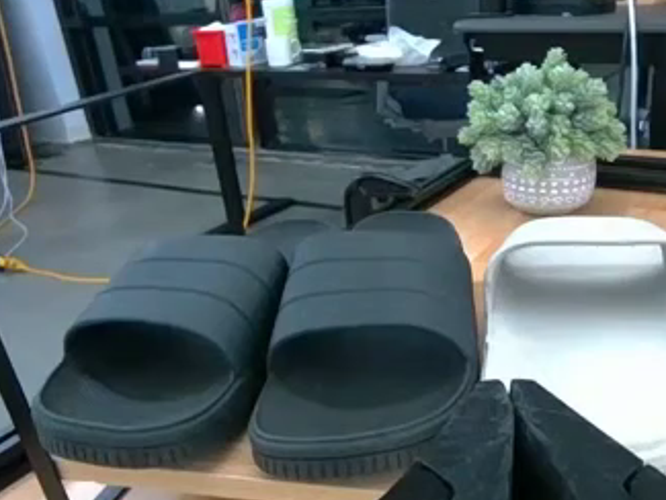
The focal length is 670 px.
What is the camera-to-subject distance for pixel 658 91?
0.952 metres

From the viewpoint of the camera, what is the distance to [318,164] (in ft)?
12.396

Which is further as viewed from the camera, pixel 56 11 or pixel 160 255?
pixel 56 11

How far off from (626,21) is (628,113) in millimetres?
137

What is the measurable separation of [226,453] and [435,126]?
2.830 meters

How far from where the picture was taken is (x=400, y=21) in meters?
3.080

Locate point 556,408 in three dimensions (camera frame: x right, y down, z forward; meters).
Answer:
(0.031, 0.022, 0.088)

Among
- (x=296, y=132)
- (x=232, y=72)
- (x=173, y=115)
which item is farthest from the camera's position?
(x=173, y=115)

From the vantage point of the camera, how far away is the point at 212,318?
29.3 cm

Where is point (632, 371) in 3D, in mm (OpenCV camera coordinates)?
(122, 50, 254)

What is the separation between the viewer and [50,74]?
3.993 meters

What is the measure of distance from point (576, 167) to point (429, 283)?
14.32 inches

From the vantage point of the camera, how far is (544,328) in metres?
0.297

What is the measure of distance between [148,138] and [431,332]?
190.40 inches

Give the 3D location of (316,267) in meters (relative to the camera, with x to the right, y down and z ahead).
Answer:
(-0.006, 0.008, 0.309)

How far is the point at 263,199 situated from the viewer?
3308mm

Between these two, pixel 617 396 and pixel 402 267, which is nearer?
pixel 617 396

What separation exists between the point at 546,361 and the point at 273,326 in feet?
0.401

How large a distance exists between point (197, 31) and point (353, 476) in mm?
2230

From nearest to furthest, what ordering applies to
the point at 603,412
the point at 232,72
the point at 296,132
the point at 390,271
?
the point at 603,412, the point at 390,271, the point at 232,72, the point at 296,132

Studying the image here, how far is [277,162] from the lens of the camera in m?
3.904

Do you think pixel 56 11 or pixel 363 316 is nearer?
pixel 363 316

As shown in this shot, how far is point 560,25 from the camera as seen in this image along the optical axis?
1.033 m
